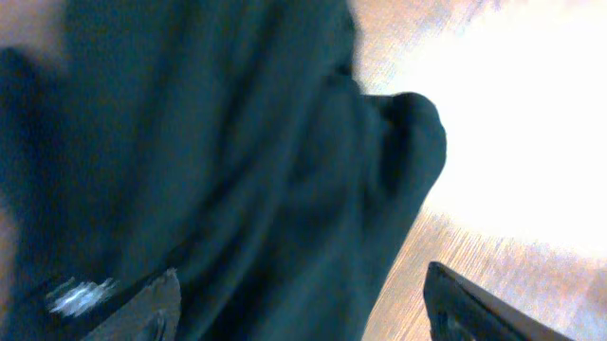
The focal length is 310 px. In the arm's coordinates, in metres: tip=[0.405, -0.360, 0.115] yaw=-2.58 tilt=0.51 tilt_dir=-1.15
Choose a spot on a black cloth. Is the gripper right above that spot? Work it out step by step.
Black cloth: at (205, 160)
Spot straight below the gripper: (289, 230)
Gap right in the picture ≈ -0.054 m
Gap up in the picture ≈ 0.044 m
Picture right, in the arm's axes = (cos(yaw), sin(yaw)) = (cos(-2.58), sin(-2.58)) = (-0.846, -0.533)
Picture up, in the arm's axes = (-sin(yaw), cos(yaw)) = (0.533, -0.846)
Move = gap right · picture right + gap up · picture up = -0.054 · (-0.846, -0.533) + 0.044 · (0.533, -0.846) = (0.069, -0.008) m
Target = tip + move = (0.405, -0.360) + (0.069, -0.008) = (0.474, -0.368) m
Distance to move = √(0.069² + (-0.008)²) = 0.069 m
Lined up (within 0.02 m)? 0.069 ≥ 0.02, so no
